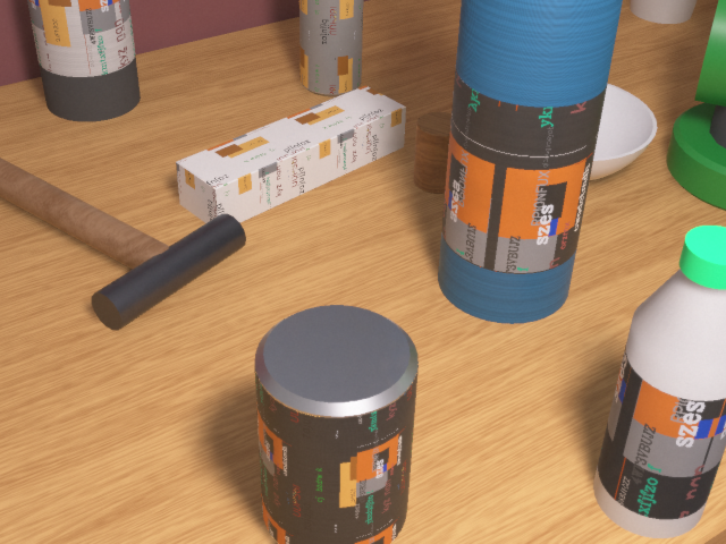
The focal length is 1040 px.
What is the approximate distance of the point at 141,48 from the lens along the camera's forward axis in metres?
0.95

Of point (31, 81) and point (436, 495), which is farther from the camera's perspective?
point (31, 81)

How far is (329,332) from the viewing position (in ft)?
1.57

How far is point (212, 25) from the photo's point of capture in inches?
38.47

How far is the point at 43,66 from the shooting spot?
830mm

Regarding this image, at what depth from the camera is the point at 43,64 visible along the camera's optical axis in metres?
0.83

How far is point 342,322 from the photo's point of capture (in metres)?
0.48

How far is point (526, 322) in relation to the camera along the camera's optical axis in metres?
0.66

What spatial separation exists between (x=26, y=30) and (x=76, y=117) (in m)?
0.10

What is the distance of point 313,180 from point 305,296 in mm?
127

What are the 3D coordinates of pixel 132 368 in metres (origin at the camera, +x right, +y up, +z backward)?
(-0.136, -0.057, -0.617)

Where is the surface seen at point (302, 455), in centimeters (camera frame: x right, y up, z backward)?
(-2.7, -8.1, -46.1)

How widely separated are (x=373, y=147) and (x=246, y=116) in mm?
124

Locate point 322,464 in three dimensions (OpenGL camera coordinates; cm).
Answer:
(-1.8, -8.5, -46.1)

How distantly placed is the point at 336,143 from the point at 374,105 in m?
0.06

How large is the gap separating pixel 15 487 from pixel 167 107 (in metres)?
0.41

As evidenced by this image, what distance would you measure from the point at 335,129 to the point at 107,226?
0.19 m

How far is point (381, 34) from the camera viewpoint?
3.262 feet

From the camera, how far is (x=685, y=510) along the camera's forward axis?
1.686 ft
